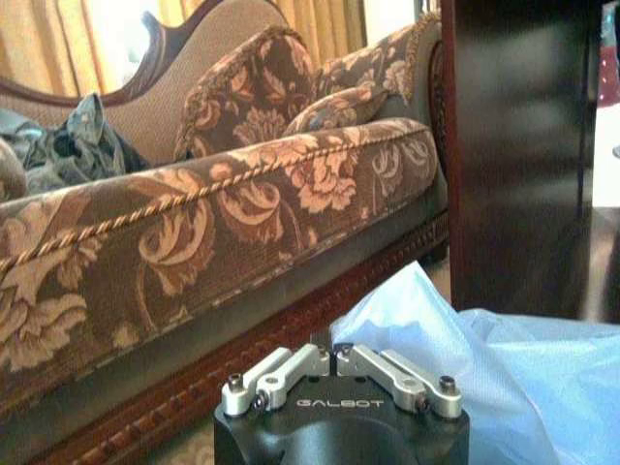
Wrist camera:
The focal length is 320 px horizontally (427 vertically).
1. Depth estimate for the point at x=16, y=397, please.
43 cm
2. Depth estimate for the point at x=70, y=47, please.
171 cm
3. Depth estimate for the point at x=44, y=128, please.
103 cm
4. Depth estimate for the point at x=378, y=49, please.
133 cm
